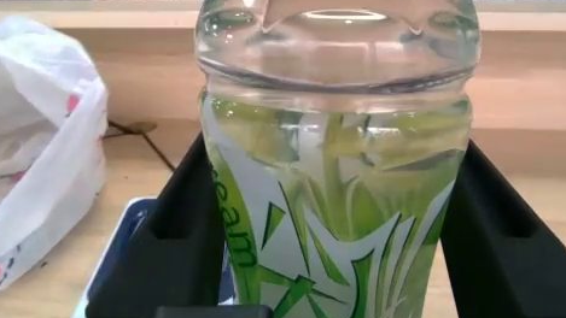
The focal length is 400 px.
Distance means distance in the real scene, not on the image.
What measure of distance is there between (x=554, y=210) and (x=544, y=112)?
0.648 ft

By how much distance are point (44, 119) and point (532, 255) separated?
1.982 ft

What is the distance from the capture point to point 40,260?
1.179 ft

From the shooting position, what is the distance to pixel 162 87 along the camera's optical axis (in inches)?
24.05

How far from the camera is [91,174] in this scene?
0.396 meters

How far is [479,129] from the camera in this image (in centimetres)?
55.1

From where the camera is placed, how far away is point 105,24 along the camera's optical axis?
485 mm

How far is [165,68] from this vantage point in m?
0.594

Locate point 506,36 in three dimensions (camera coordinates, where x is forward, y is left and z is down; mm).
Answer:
(484, -284, -156)

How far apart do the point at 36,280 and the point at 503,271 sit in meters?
0.375

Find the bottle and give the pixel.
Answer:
(337, 148)

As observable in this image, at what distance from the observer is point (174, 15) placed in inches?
18.33

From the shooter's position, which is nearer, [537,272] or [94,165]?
[537,272]

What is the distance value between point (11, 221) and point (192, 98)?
0.330 m

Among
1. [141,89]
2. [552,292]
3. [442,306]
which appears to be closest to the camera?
[552,292]

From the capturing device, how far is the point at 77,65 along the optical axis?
0.395 meters

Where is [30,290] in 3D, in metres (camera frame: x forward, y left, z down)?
(0.336, 0.203, 0.106)

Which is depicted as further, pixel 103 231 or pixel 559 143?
pixel 559 143
